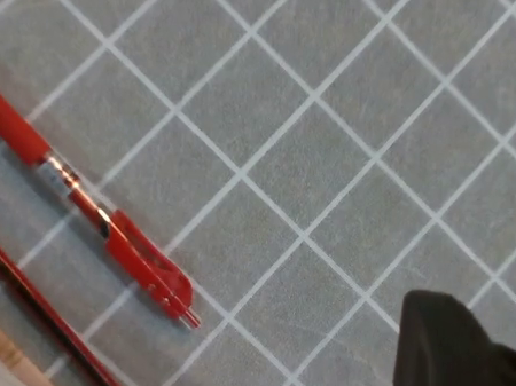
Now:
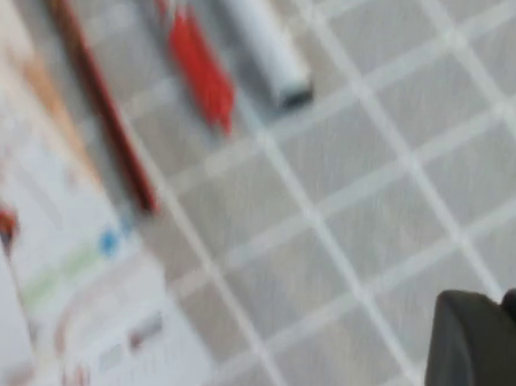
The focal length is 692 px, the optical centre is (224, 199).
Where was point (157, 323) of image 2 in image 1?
out of view
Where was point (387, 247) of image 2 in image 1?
[365, 385]
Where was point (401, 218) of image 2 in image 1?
[372, 354]
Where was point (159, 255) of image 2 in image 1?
out of view
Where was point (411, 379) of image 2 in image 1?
out of view
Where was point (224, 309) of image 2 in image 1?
out of view
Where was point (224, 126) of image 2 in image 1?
[188, 321]
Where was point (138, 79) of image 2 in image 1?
[91, 300]
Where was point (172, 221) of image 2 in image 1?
out of view
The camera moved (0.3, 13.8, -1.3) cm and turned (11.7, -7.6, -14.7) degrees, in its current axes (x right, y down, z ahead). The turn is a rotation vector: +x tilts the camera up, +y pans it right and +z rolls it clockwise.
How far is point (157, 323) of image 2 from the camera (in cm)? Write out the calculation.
Same point in image 1: out of view, so can't triangulate
Depth by eye ≈ 25.2 cm
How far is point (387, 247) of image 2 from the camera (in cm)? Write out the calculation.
Same point in image 1: (365, 385)
Lens distortion: small
Without the rotation = (365, 385) rotated by (-11.7, 7.6, 14.7) degrees = (401, 603)
Parallax in y = 603 − 247 = 356 px
Pixels from centre = 603 − 199 = 404 px
Depth = (focal length × move down − pixels from centre × move ahead) ÷ parallax = (692 × 13.8 − 404 × (-1.3)) ÷ 356 = (9549.6 − (-525.2)) ÷ 356 = 10074.8 ÷ 356 = 28.3 cm
